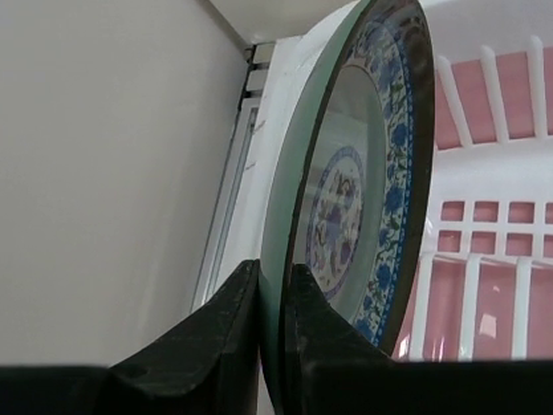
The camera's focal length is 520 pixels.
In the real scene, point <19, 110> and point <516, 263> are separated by 308 millimetres, point to point.
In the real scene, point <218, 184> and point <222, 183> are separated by 4 millimetres, point to point.
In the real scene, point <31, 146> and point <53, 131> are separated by 20 millimetres, point to point.
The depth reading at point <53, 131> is 345 millimetres.
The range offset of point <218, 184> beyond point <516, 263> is 204 millimetres.
